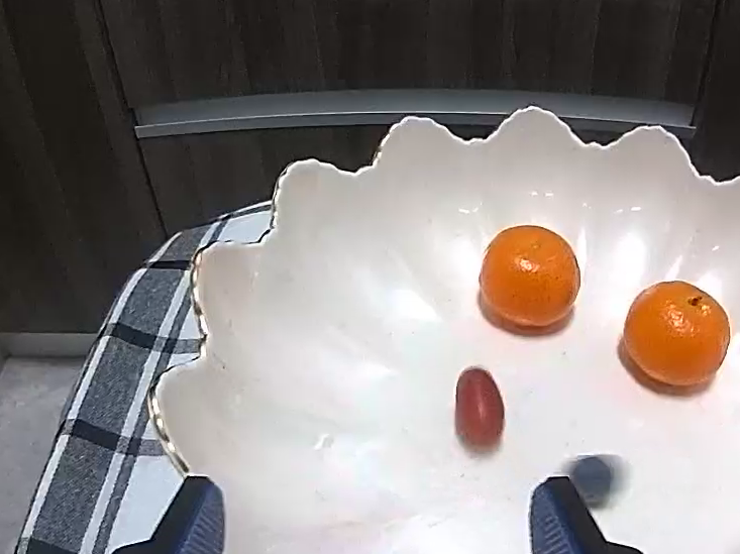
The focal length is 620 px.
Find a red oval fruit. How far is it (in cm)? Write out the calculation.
Location: (479, 410)
Edges: (479, 367), (479, 453)
Size in the image = 453 − 367 = 86 px
True size ≈ 3.3 cm
Distance from the camera = focal length × true size / size in the image = 620 × 3.3 / 86 = 23.8 cm
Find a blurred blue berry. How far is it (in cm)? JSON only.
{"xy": [598, 477], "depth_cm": 21.7}
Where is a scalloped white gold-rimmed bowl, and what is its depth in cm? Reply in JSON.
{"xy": [343, 551], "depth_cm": 19.4}
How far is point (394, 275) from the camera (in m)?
0.275
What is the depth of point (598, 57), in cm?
52.0
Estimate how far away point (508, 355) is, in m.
0.260
